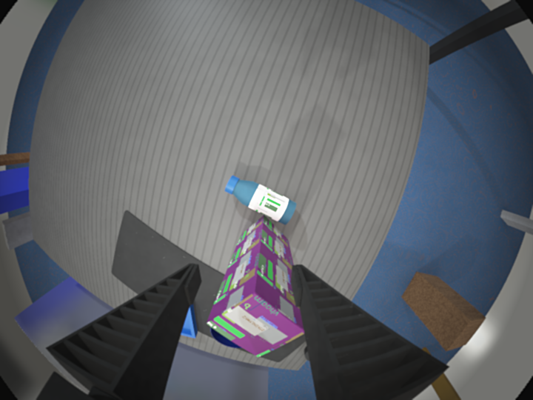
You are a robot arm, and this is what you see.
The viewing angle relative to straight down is 11 degrees.
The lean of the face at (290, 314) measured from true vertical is 1 degree.
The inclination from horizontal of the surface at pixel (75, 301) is 90 degrees.
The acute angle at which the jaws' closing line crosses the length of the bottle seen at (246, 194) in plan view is 27 degrees.
